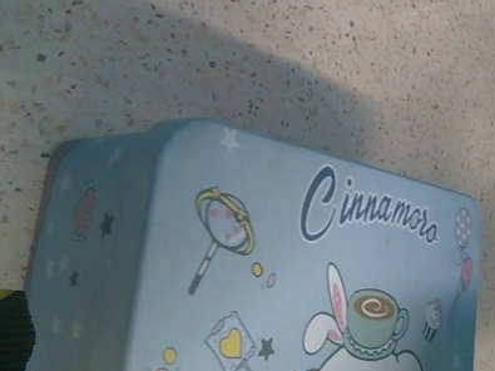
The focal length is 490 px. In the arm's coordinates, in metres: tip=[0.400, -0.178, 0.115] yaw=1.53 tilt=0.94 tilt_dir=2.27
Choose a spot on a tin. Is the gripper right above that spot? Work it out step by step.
Tin: pixel (273, 265)
Going straight down, the gripper lands at: (182, 295)
Gap right in the image ≈ 0.029 m
Gap up in the image ≈ 0.004 m
Image right, in the arm's axes = (cos(yaw), sin(yaw)) = (cos(1.53), sin(1.53)) = (0.041, 0.999)
Image up, in the arm's axes = (-sin(yaw), cos(yaw)) = (-0.999, 0.041)
Move = gap right × image right + gap up × image up = 0.029 × (0.041, 0.999) + 0.004 × (-0.999, 0.041) = (-0.003, 0.029) m
Goal = tip + move = (0.400, -0.178) + (-0.003, 0.029) = (0.397, -0.149) m
Distance to move = √((-0.003)² + 0.029²) = 0.029 m
Lined up (within 0.02 m)? 0.029 ≥ 0.02, so no
